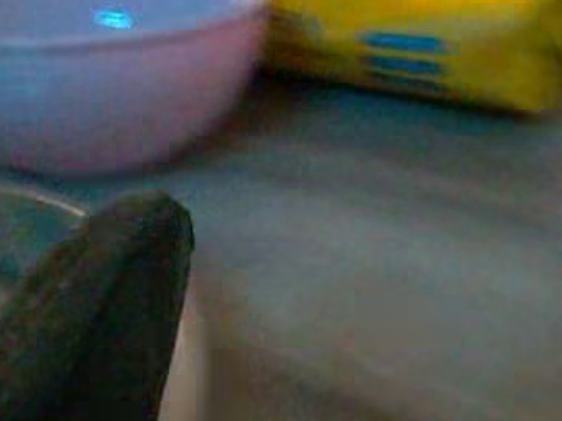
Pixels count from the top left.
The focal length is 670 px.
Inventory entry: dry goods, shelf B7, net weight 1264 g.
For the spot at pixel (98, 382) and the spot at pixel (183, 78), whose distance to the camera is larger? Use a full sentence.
In this photo, of the spot at pixel (98, 382) and the spot at pixel (183, 78), the more distant one is the spot at pixel (183, 78).
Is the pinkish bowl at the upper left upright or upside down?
Upright
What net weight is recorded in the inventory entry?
The recorded net weight is 1264 g.
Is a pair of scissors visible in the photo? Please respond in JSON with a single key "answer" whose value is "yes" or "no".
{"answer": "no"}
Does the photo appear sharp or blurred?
Blurred
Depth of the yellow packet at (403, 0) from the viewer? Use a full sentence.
The yellow packet at (403, 0) appears at a camera distance of 273 mm.
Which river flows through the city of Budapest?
The Danube flows through Budapest.
